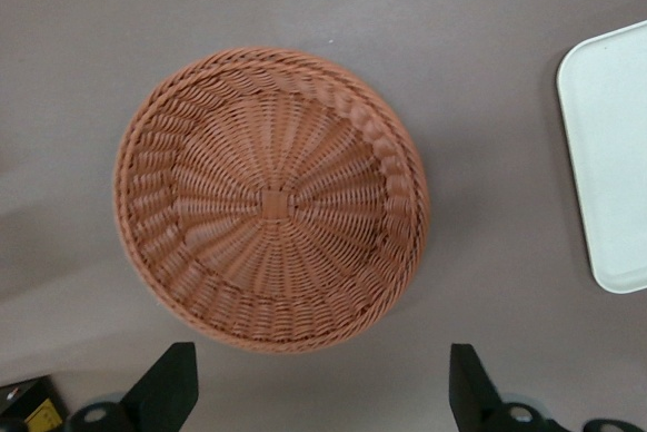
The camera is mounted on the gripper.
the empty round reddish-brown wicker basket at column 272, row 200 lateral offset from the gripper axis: Left 7.2 cm.
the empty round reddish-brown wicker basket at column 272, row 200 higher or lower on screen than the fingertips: Higher.
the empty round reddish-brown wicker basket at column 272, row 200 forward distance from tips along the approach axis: 27.5 cm.
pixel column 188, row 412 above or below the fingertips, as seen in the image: Below.
